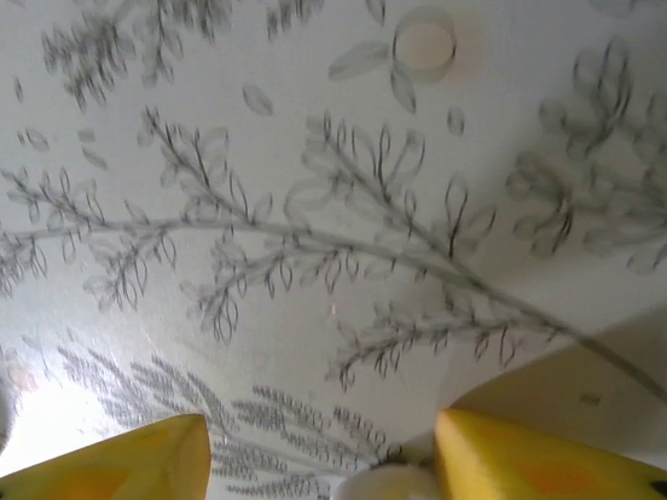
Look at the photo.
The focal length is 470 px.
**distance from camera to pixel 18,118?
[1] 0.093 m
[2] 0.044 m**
1

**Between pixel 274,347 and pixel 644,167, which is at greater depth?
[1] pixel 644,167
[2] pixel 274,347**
2

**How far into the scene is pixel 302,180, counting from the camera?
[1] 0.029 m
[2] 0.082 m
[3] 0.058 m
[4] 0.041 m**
2

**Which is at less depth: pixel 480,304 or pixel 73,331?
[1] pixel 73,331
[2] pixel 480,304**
2

